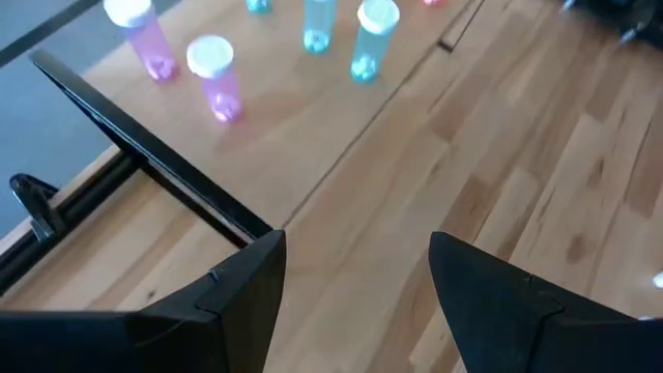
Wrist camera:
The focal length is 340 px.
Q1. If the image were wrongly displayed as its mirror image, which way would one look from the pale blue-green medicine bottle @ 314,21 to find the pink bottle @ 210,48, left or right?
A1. Right

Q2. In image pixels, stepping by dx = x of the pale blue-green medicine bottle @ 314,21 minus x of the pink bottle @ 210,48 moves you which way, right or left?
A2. Right

